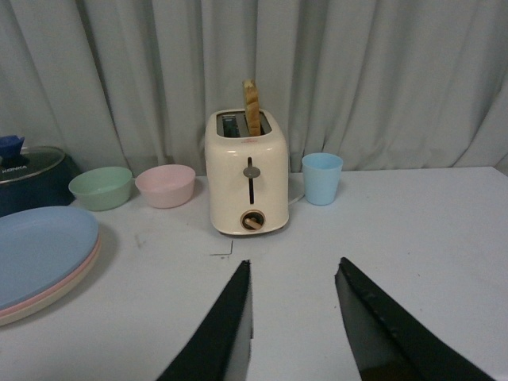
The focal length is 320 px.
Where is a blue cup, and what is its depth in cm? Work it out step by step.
Location: (320, 182)
Edges: (322, 152), (322, 205)
Apparent size = 205 − 152 = 53 px
Physical size ≈ 10.6 cm
Depth = focal length × physical size ÷ apparent size = 320 × 10.6 ÷ 53 = 64.0 cm
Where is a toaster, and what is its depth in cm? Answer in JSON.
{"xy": [248, 167], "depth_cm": 46.2}
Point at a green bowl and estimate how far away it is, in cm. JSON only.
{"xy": [98, 184], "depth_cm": 67.1}
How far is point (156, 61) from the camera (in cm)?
58.5
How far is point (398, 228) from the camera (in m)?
0.55
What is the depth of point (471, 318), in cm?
38.9
